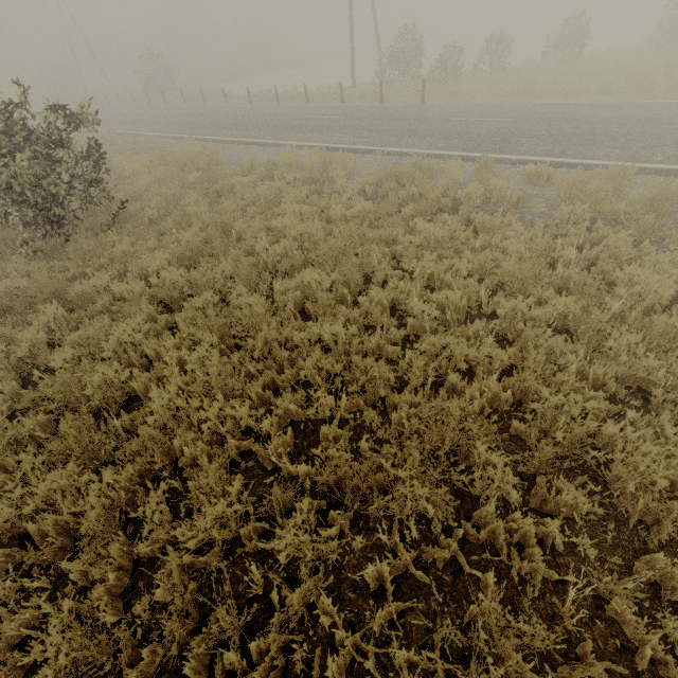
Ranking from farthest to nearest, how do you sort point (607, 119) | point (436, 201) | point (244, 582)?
point (607, 119) > point (436, 201) > point (244, 582)

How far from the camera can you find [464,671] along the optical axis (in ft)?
8.07

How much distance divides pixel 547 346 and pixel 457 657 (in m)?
3.31

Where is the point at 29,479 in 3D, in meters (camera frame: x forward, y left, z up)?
(3.88, 3.55, -1.61)

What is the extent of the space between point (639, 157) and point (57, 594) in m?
13.0

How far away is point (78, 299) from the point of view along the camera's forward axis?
644 centimetres

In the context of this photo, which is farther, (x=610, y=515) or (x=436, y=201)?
(x=436, y=201)

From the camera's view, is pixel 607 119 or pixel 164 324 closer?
pixel 164 324

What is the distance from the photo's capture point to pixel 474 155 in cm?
990

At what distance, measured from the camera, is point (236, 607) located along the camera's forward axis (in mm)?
2779

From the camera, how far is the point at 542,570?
2629mm

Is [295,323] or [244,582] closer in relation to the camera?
[244,582]

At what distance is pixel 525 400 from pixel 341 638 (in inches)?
119

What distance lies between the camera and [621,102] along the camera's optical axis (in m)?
12.5

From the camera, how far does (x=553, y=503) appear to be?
3004mm

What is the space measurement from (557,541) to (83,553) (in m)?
4.41

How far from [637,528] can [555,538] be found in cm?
77

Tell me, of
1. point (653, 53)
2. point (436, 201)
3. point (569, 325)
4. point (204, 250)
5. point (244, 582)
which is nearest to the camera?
point (244, 582)

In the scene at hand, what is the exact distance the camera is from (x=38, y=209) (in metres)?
8.11

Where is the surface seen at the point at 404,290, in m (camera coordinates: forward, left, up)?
(5.55, -1.07, 0.79)

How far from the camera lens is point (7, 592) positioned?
3.11 metres

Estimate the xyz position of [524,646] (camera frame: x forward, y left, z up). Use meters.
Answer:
(2.34, -1.28, -2.12)
